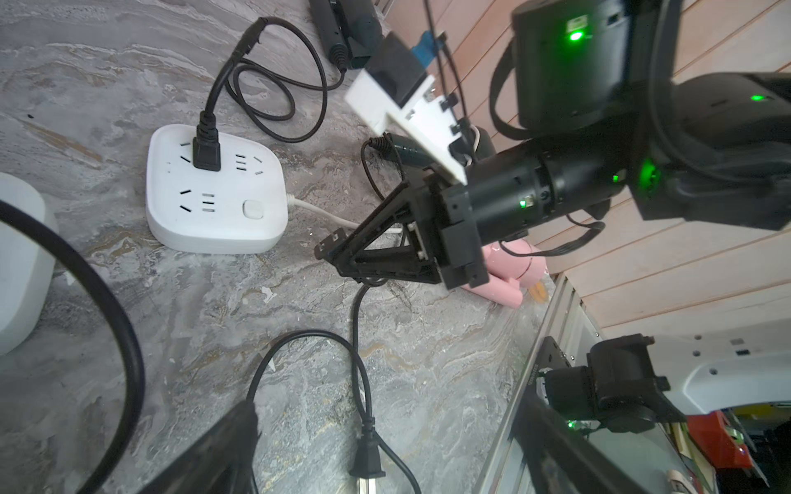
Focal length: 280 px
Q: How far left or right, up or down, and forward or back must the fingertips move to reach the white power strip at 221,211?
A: left by 12.8 centimeters / up by 1.8 centimeters / forward by 14.1 centimeters
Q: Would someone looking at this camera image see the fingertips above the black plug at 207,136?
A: no
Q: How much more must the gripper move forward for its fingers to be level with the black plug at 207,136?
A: roughly 15.4 centimeters
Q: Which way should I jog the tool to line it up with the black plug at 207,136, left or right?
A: left
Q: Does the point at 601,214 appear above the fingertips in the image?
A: yes
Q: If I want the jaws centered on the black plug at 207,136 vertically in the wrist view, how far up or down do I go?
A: up by 6.8 centimeters
